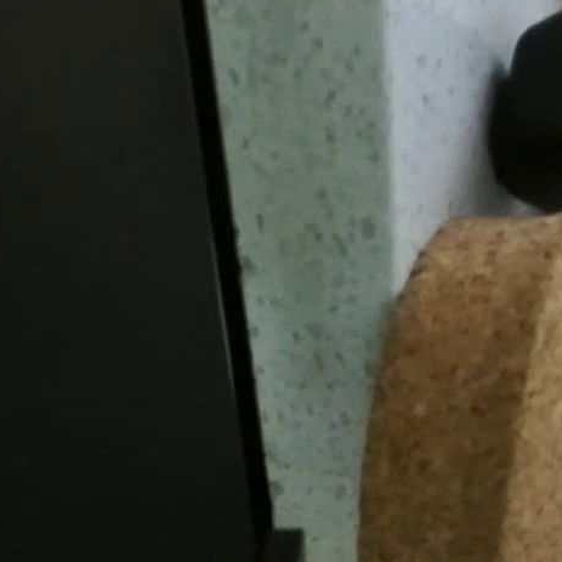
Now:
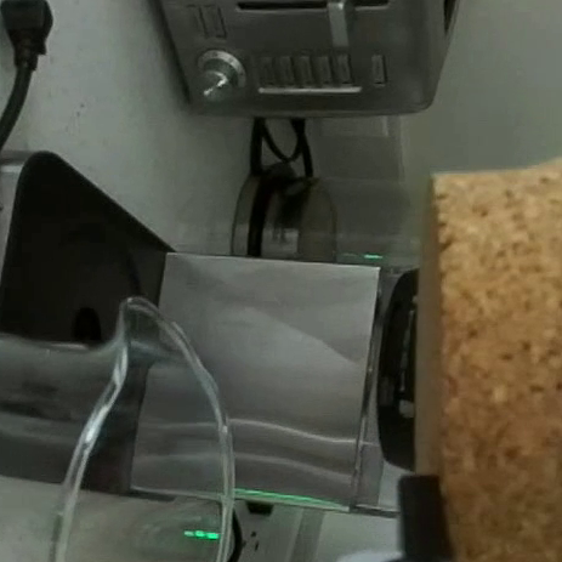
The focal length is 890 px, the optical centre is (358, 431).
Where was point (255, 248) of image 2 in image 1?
out of view
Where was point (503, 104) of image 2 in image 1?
out of view
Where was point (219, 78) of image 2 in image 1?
out of view
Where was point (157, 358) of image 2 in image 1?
out of view
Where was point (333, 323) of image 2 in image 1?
out of view
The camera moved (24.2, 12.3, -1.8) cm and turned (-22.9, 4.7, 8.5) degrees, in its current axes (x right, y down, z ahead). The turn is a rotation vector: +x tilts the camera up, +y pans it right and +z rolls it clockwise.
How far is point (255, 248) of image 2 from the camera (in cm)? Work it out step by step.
Match in image 1: out of view, so can't triangulate
Estimated depth ≈ 82.0 cm
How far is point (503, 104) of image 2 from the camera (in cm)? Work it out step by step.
Match in image 1: out of view, so can't triangulate
Estimated depth ≈ 94.8 cm
